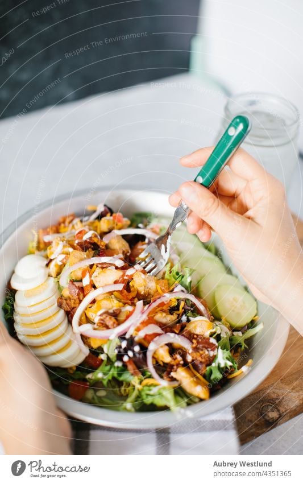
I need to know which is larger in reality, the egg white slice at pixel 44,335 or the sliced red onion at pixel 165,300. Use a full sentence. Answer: Between the egg white slice at pixel 44,335 and the sliced red onion at pixel 165,300, the physically larger object is the sliced red onion.
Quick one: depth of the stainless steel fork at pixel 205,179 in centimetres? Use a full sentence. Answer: The stainless steel fork at pixel 205,179 appears at a camera distance of 57.9 cm.
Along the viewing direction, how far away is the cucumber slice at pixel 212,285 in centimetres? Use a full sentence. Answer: Looking through the camera, the cucumber slice at pixel 212,285 is about 64.4 cm away.
